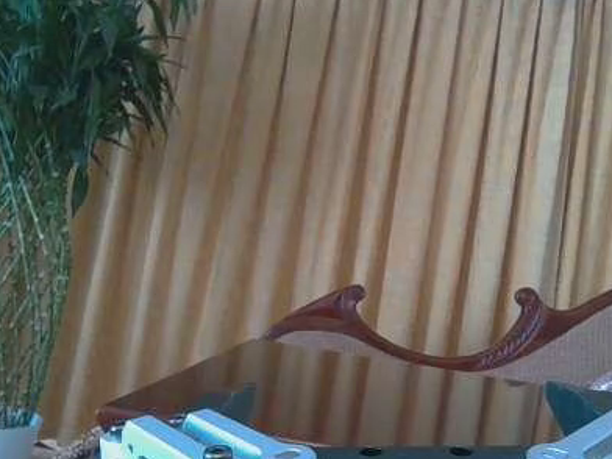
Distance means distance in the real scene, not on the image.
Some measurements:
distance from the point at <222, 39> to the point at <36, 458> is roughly 6.0 feet
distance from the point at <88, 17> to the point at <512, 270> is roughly 5.7 feet
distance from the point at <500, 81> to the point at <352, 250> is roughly 3.1 feet
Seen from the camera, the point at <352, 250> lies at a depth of 8.3 feet.
